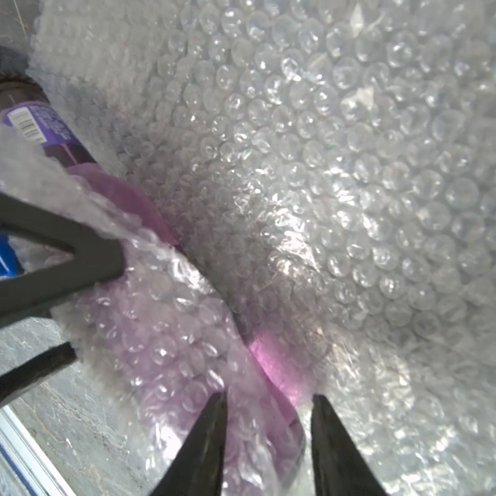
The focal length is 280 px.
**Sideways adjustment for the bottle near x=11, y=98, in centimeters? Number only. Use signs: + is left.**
12.3

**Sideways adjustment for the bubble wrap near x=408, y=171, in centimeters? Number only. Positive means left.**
-4.9

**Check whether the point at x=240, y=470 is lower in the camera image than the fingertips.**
yes

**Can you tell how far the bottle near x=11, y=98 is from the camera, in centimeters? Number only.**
12.9

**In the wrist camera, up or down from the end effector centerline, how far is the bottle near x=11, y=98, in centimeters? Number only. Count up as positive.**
8.8

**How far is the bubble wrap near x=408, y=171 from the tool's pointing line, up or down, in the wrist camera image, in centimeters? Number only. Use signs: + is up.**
6.6

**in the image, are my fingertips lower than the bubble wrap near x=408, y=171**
yes

